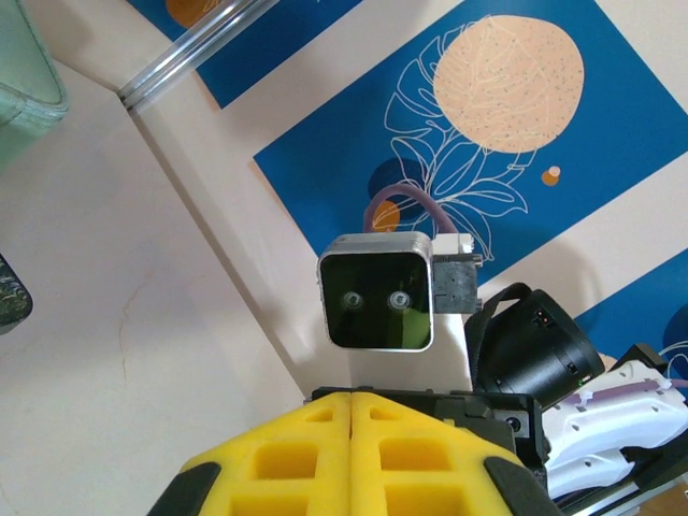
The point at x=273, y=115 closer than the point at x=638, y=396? Nope
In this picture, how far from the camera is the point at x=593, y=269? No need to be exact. Close to 0.67 m.
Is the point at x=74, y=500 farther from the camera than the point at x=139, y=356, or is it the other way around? Probably the point at x=139, y=356.
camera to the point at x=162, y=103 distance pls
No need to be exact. About 0.80 m.
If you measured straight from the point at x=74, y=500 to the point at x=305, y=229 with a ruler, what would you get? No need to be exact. 0.54 m or so.
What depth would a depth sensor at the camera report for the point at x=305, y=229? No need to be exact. It's about 0.75 m away.
